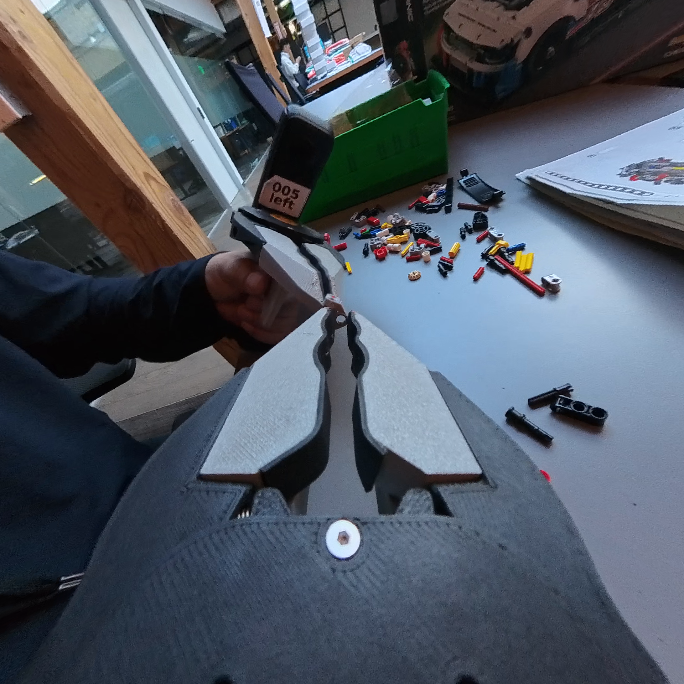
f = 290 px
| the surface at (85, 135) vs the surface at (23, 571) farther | The surface at (85, 135). |
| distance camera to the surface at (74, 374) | 0.347 metres. |
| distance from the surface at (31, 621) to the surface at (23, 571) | 0.030 metres. |
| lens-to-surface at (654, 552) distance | 0.115 metres. |
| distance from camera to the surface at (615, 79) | 0.438 metres. |
